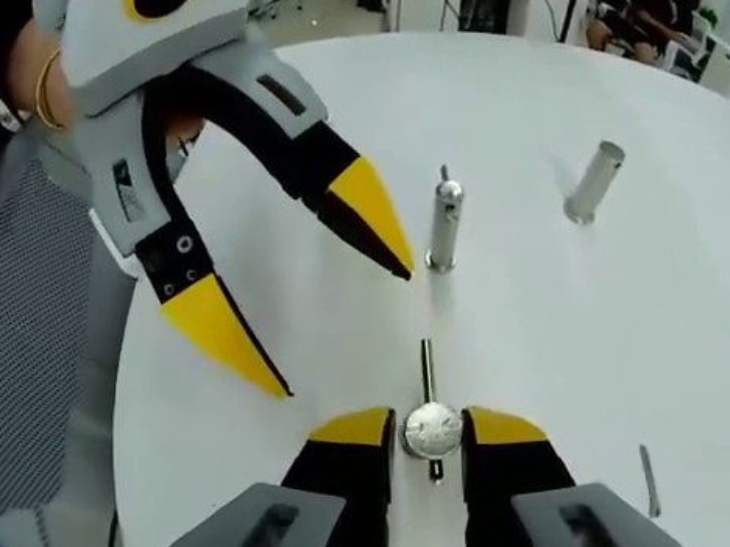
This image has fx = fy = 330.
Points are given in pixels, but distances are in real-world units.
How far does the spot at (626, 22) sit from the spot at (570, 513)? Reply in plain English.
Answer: About 242.1 cm.
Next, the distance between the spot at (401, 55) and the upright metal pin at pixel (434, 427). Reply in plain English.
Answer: Close to 42.0 cm.
